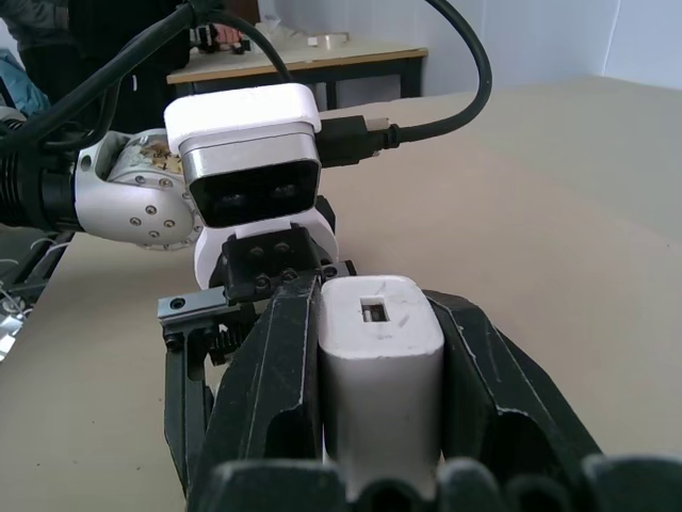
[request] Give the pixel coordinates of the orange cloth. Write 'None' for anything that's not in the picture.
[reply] None
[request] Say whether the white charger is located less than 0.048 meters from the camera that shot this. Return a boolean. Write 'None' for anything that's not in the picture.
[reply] False
